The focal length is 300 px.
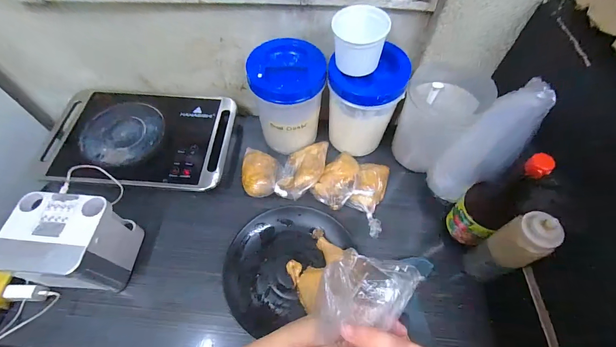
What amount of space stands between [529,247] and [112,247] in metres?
0.692

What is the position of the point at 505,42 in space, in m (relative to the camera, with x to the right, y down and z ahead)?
(0.401, -0.266, 0.609)

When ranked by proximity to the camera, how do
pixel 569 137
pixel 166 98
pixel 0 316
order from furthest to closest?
pixel 166 98
pixel 0 316
pixel 569 137

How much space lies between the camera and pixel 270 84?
610mm

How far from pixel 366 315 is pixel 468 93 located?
58.8 cm

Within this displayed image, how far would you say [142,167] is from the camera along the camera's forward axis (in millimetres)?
691

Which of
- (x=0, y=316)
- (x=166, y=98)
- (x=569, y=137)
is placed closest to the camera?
(x=569, y=137)

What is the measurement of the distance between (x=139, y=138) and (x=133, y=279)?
327 millimetres

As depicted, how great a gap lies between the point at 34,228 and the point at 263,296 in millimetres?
422

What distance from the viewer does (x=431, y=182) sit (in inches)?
27.02

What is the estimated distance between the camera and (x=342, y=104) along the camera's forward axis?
2.025 ft

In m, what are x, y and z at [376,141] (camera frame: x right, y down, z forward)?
(0.170, -0.081, 0.746)

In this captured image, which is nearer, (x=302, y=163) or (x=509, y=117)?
(x=509, y=117)

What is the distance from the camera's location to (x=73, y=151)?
0.731 meters

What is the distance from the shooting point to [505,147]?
505 millimetres

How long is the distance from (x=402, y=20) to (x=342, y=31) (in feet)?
0.655

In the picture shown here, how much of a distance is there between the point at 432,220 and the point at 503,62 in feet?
1.322

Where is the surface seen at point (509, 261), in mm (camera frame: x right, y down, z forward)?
(346, 150, 519)

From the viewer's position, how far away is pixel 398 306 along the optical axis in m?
0.265

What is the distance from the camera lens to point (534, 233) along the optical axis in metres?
0.446

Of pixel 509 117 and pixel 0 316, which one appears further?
pixel 0 316

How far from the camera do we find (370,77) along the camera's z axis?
0.609 meters
